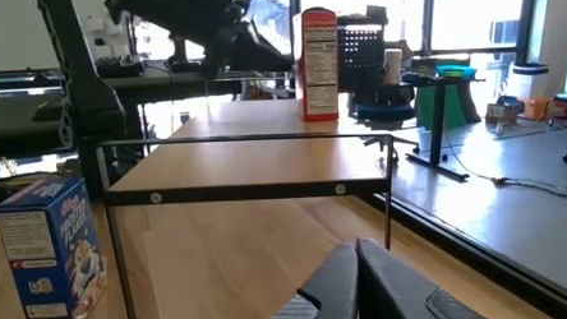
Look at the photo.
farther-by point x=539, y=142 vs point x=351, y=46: 1399 mm
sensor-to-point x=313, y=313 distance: 64 mm
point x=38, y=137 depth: 954 mm
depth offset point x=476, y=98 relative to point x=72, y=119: 3271 mm
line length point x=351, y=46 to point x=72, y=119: 2025 mm
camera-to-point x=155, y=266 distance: 479 mm
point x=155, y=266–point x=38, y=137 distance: 635 mm
